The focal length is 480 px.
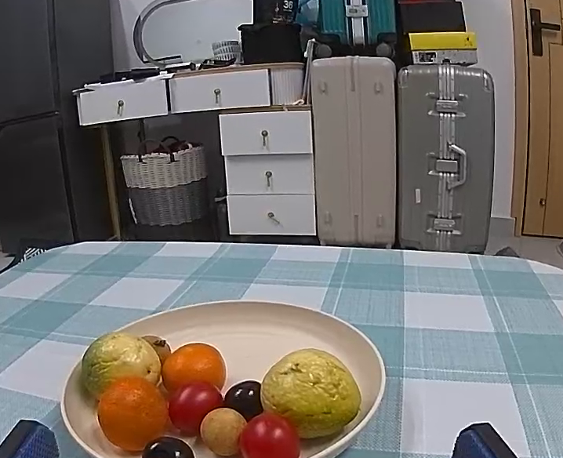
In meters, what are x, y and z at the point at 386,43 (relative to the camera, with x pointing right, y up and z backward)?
(0.418, 0.741, -1.779)

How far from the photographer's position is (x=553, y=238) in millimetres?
2326

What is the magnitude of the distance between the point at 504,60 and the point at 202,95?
4.897 ft

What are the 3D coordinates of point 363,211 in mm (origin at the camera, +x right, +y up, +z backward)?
(323, 73, -1887)

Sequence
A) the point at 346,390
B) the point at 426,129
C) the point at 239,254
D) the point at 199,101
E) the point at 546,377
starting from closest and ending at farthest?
the point at 346,390, the point at 546,377, the point at 239,254, the point at 426,129, the point at 199,101

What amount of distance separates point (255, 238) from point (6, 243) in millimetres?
1484

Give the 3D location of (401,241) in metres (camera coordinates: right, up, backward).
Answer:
(0.474, -0.042, -1.872)

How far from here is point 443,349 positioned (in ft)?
1.124

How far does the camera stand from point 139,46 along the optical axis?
237.3 centimetres

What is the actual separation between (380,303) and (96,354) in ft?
0.851

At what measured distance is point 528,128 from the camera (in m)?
2.219

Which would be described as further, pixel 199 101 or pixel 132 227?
pixel 132 227

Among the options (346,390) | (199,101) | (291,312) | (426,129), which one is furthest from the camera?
(199,101)

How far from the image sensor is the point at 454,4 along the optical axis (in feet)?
5.727

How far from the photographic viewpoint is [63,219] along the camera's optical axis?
7.350 ft

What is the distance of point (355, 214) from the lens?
1898 millimetres

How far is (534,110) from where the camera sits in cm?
218.7

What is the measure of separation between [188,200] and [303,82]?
69.6cm

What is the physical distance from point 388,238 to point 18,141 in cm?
186.5

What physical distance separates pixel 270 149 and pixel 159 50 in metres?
1.002

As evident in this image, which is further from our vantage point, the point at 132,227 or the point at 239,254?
the point at 132,227

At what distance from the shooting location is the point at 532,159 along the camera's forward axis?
2.255 metres

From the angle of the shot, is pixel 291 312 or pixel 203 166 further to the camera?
pixel 203 166
